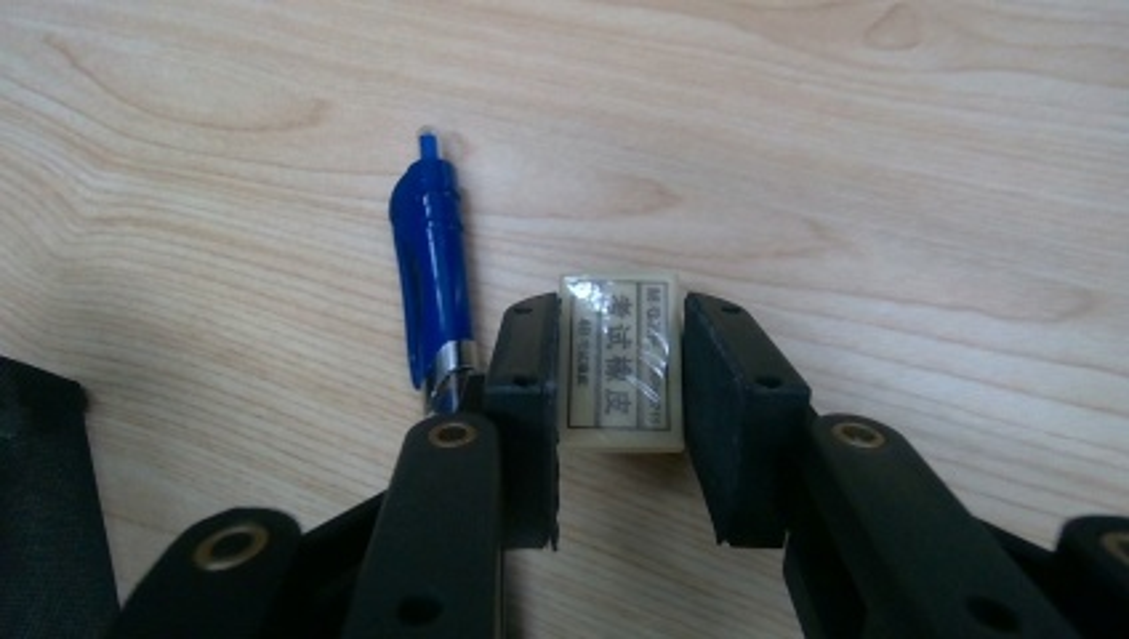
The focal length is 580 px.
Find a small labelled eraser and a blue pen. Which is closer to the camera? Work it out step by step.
Small labelled eraser: pixel (621, 326), depth ≈ 9.6 cm
Blue pen: pixel (424, 193), depth ≈ 12.5 cm
Comparison: 9.6 < 12.5
Closer: small labelled eraser
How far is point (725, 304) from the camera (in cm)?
9.3
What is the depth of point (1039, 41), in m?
0.131
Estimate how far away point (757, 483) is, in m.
0.076
